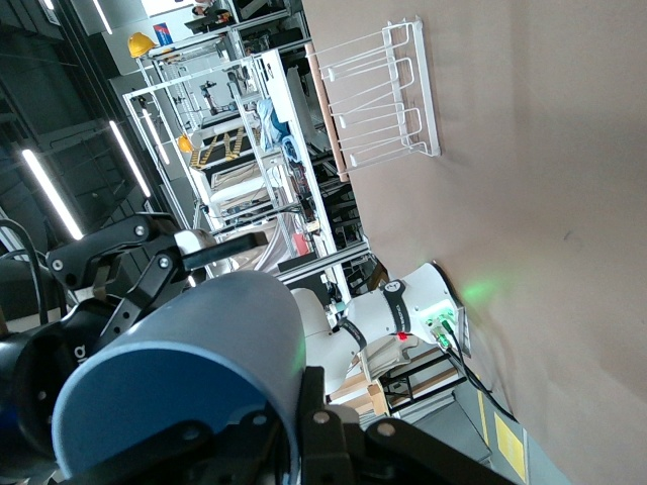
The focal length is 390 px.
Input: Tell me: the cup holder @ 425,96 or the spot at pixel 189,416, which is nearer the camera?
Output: the spot at pixel 189,416
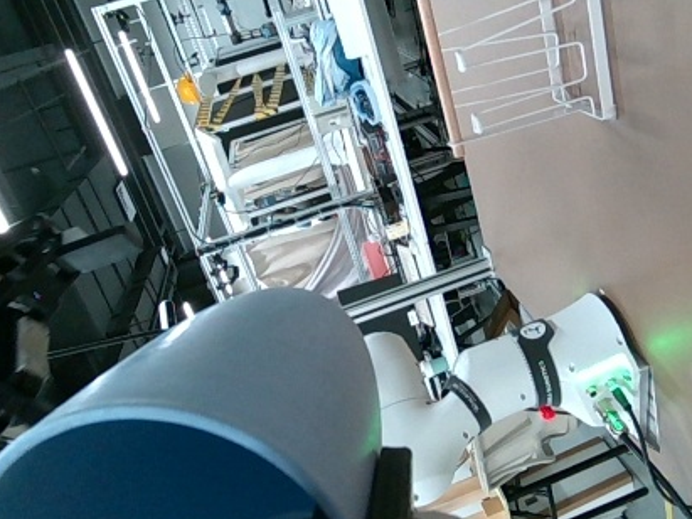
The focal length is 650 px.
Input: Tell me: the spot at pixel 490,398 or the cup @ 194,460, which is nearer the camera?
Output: the cup @ 194,460
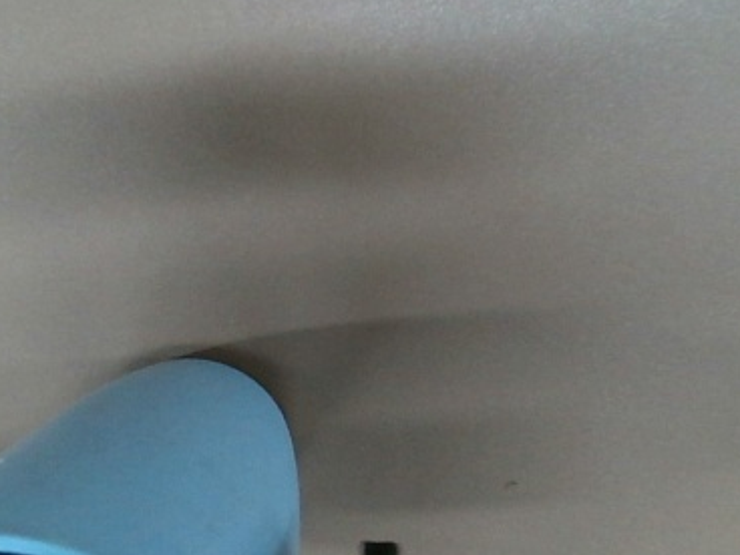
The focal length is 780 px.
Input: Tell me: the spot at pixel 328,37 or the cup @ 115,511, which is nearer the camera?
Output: the cup @ 115,511
